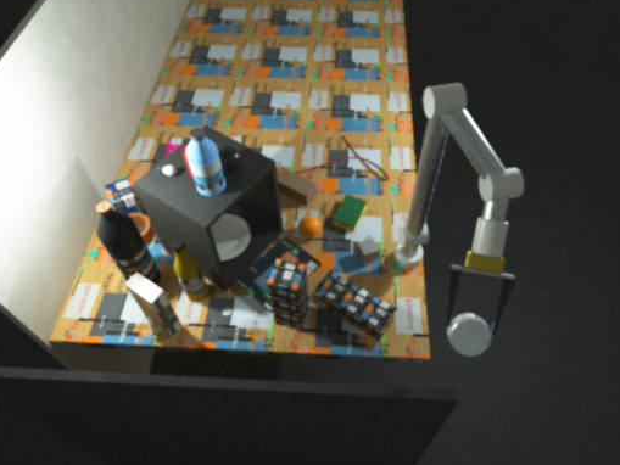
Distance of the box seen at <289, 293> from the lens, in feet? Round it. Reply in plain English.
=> From the lens, the box seen at <289, 293> is about 4 feet away.
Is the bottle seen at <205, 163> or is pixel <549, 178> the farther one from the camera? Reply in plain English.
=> Of the bottle seen at <205, 163> and pixel <549, 178>, the camera is farther from pixel <549, 178>.
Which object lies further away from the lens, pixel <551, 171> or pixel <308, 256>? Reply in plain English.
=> Between pixel <551, 171> and pixel <308, 256>, the object deeper in the scene is pixel <551, 171>.
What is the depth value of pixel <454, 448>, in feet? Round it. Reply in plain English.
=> Pixel <454, 448> is at a depth of 6 feet.
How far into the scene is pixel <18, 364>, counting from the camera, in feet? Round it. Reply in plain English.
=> From where the picture was taken, pixel <18, 364> is about 6 feet away.
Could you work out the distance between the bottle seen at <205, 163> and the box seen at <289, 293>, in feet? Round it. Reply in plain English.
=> In the real scene, the bottle seen at <205, 163> and the box seen at <289, 293> are separated by 1 foot, point to point.
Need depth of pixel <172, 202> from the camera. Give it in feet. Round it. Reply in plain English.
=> Looking through the camera, pixel <172, 202> is about 4 feet away.
